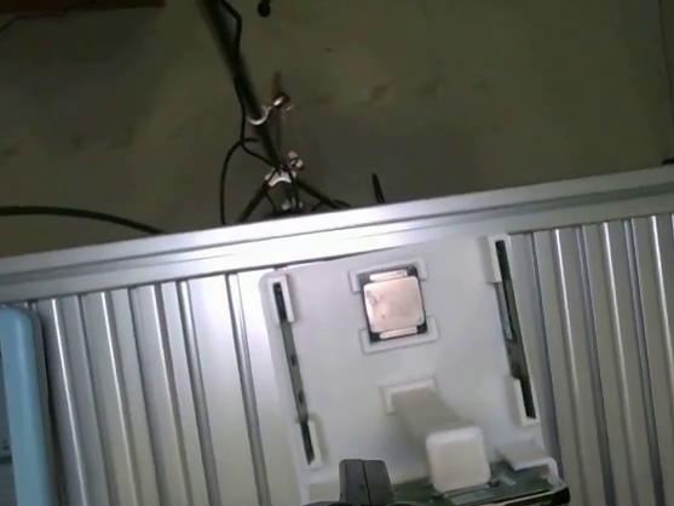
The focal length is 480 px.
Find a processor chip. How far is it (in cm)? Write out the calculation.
Pixel: (395, 314)
Endpoints: (387, 272), (399, 336)
Apparent size = sqrt((399 - 387)**2 + (336 - 272)**2) = 65 px
True size ~ 4.9 cm
Distance = focal length * true size / apparent size = 480 * 4.9 / 65 = 36.2 cm
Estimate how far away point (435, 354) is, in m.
0.372
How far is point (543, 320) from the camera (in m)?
0.384
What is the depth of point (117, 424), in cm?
37.8
